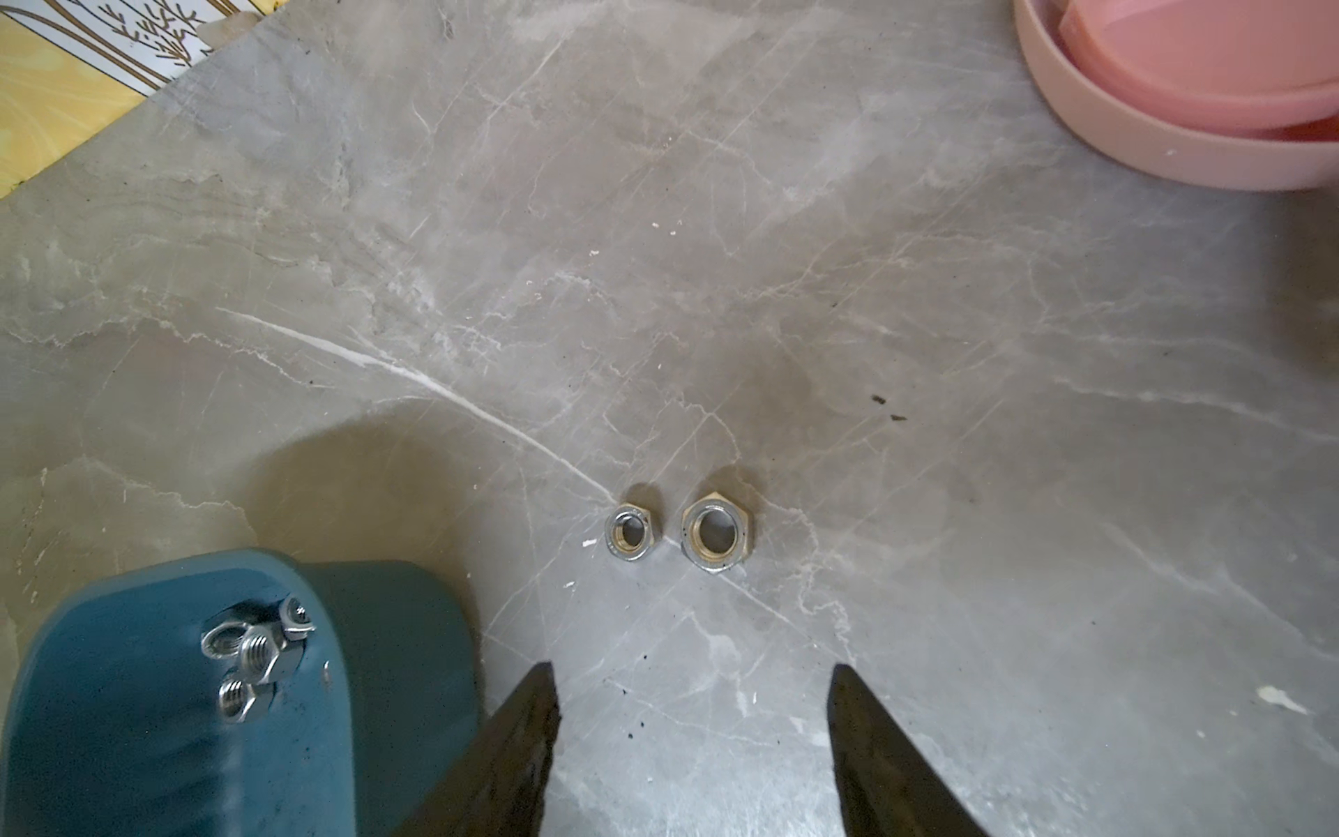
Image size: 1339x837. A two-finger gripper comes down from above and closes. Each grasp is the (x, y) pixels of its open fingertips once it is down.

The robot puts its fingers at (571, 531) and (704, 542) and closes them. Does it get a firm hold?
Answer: No

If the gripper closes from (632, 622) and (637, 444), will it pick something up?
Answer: Yes

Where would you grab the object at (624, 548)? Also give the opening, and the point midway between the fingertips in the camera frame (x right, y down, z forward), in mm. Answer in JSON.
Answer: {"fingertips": [[628, 474], [643, 591]], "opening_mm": 42, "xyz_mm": [-16, 40, 183]}

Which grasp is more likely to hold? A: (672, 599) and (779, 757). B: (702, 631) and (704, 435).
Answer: B

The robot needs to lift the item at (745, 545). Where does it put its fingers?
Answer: [[700, 467], [739, 599]]

